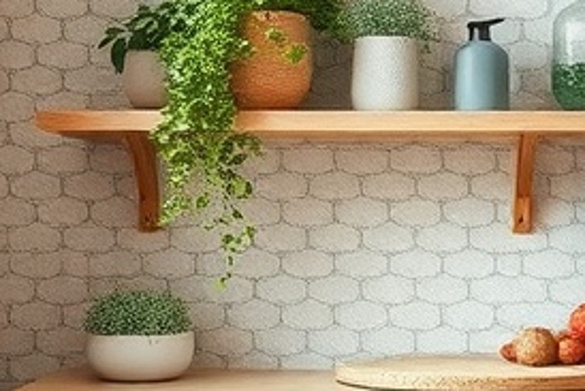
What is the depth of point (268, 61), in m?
3.289
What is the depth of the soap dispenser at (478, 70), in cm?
337.3
